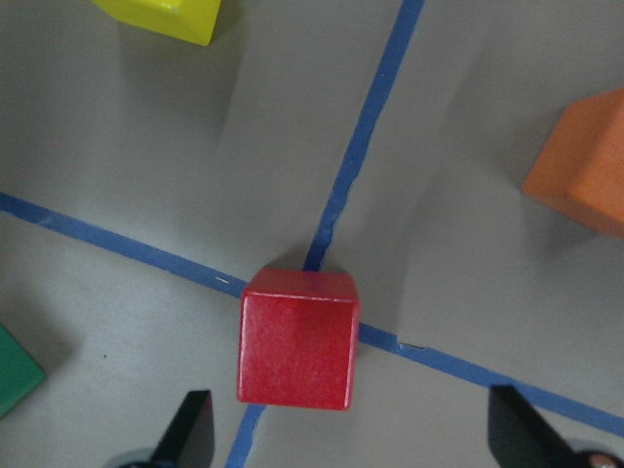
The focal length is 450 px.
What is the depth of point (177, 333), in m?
0.241
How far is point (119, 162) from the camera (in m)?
0.231
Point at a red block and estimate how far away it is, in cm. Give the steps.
Location: (299, 316)
Edges: (240, 334), (356, 343)
Size in the image = √((356 − 240)² + (343 − 334)²) = 116 px
Physical size ≈ 4.8 cm
Distance = focal length × physical size / size in the image = 450 × 4.8 / 116 = 18.6 cm
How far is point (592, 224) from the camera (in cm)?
21.2
